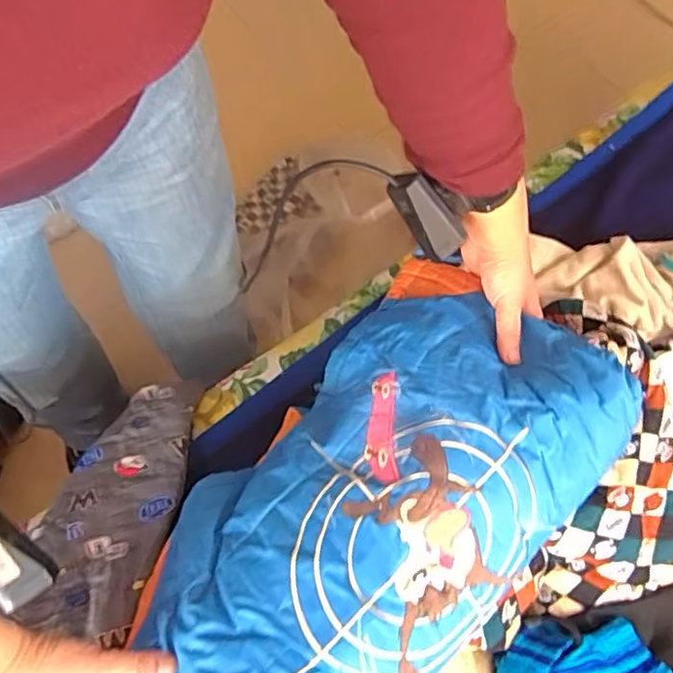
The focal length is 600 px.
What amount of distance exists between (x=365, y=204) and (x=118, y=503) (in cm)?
65.1

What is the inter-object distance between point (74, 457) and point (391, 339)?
87.4cm

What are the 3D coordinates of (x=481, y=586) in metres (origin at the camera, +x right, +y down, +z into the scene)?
(0.109, 0.187, 0.421)

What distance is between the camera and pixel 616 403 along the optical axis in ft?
1.472

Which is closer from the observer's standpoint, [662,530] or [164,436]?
[662,530]

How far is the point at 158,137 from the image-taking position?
0.577 m

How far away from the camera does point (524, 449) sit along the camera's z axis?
441 mm

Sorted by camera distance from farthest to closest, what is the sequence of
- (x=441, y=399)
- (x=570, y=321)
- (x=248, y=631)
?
(x=570, y=321) → (x=441, y=399) → (x=248, y=631)

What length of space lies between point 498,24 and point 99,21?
254 millimetres

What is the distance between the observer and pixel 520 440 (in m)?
0.441

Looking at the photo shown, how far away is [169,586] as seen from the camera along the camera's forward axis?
0.469 metres

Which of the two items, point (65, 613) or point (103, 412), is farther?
point (103, 412)

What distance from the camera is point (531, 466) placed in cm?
44.0

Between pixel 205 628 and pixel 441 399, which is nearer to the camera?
pixel 205 628

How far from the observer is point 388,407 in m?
0.483

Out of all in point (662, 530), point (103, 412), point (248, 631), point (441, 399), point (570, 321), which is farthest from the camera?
point (103, 412)

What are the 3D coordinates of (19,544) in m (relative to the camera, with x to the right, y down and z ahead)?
(-0.189, 0.127, 0.369)

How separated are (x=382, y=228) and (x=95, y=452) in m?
0.742

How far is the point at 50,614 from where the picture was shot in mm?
512

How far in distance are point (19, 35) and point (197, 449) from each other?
453 millimetres

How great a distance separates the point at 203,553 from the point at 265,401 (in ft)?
0.707

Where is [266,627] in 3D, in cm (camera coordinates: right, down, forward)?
(-4.8, 20.2, 40.1)

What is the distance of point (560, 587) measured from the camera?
528mm
